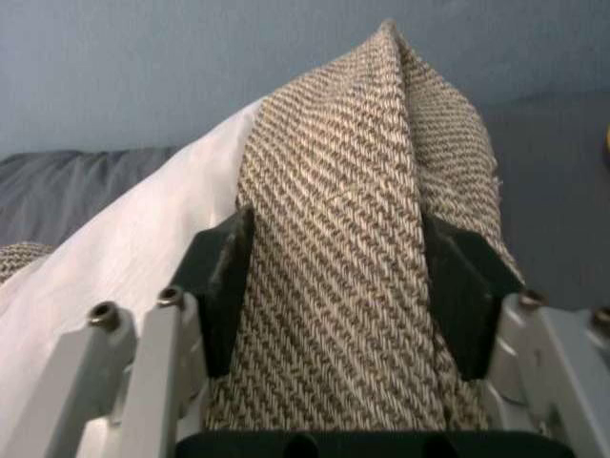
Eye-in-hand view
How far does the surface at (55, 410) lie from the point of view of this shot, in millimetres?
about 61 millimetres

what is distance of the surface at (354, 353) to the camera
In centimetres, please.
about 10.5 centimetres

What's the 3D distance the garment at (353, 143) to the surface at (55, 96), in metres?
about 0.525 metres

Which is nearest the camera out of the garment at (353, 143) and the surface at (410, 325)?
the surface at (410, 325)

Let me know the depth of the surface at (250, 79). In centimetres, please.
about 35.6 centimetres

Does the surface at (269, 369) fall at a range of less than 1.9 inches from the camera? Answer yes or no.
no

